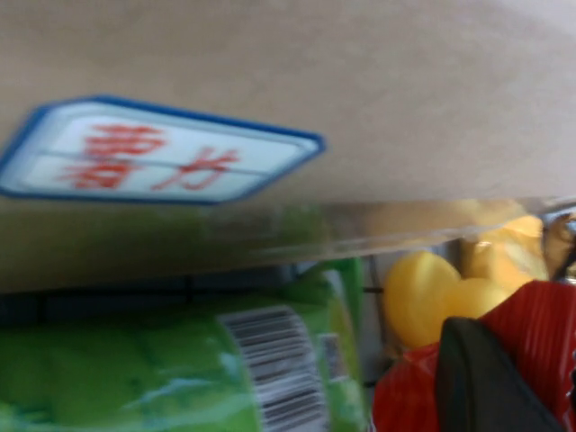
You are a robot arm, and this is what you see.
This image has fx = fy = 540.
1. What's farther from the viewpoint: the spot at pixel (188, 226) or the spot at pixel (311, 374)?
the spot at pixel (311, 374)
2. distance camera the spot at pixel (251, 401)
5.4 inches
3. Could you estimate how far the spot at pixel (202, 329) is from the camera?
5.7 inches
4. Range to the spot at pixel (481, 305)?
9.5 inches
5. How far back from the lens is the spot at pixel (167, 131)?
2.4 inches
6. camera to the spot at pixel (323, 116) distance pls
2.6 inches
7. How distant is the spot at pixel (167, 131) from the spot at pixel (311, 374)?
4.4 inches
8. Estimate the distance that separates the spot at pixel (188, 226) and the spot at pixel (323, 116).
1.7 inches
